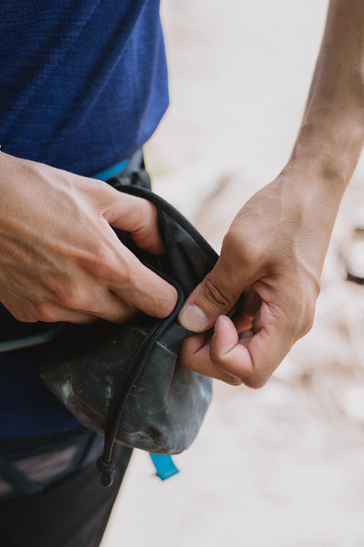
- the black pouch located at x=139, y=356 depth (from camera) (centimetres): 51.8
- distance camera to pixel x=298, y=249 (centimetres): 51.5
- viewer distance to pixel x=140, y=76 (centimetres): 58.8
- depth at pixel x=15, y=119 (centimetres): 51.6
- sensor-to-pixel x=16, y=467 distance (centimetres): 59.9
